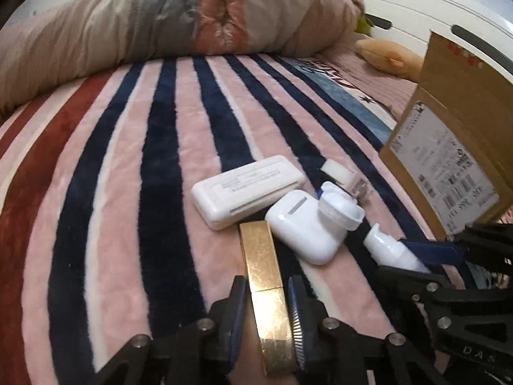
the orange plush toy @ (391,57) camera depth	32.8 cm
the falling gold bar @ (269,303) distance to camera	10.7 cm
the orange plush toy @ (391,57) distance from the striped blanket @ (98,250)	58.5 cm
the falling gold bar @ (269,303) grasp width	1.6 cm
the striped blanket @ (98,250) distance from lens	10.8 cm
